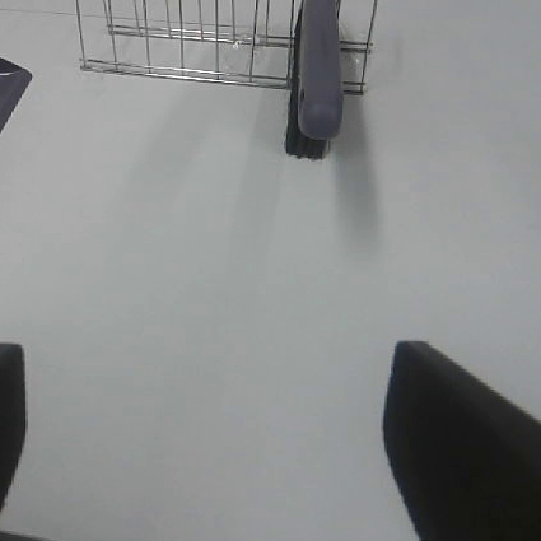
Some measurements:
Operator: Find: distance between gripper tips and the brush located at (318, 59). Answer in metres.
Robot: 0.357
